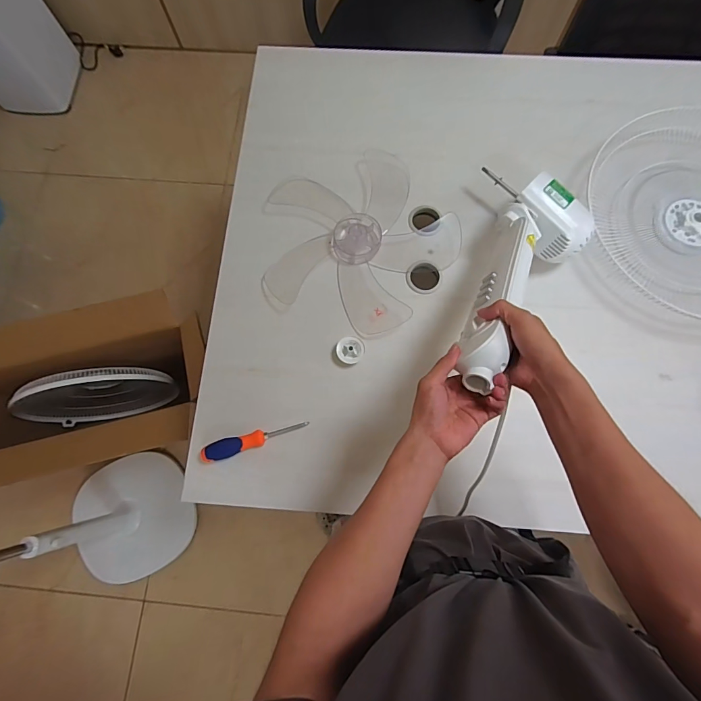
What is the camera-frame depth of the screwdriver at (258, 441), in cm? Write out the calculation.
Opposite edges: (200, 457), (308, 422)
Real size parallel to the image plane: about 19.7 cm
Size in pixels = sqrt((308 - 200)^2 + (457 - 422)^2) = 114 px
Focal length: about 390 px
Depth = focal length * real size / size in pixels = 390 * 19.7 / 114 = 67.4 cm
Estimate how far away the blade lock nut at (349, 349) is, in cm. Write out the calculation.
Opposite edges: (334, 351), (364, 350)
Real size parallel to the image plane: about 5.5 cm
Size in pixels = sqrt((364 - 334)^2 + (351 - 350)^2) = 30 px
Depth = focal length * real size / size in pixels = 390 * 5.5 / 30 = 71.5 cm
